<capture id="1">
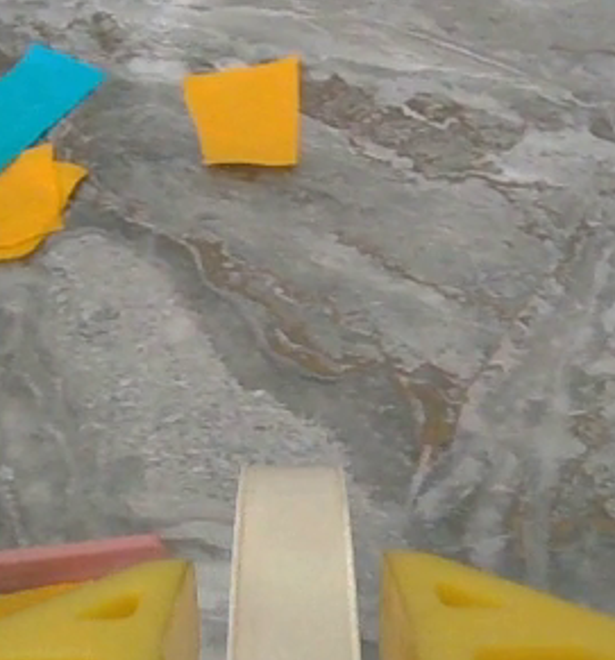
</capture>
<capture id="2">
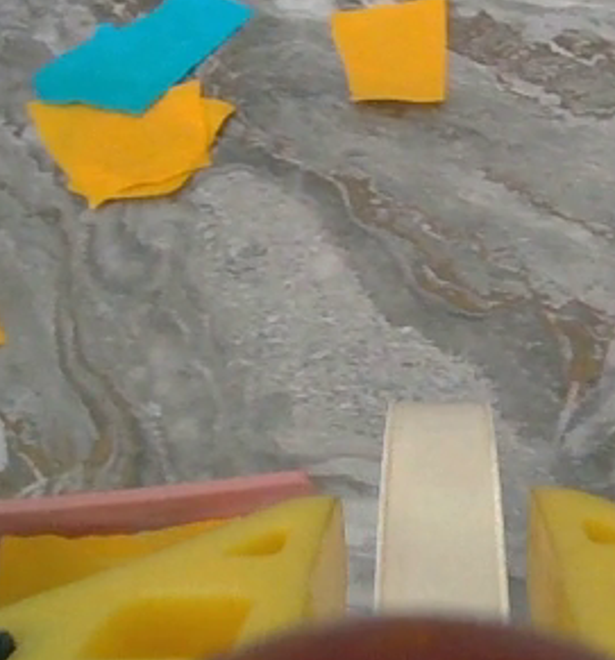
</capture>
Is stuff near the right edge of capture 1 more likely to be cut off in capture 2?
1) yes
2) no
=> 1)
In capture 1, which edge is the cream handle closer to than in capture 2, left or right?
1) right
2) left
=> 2)
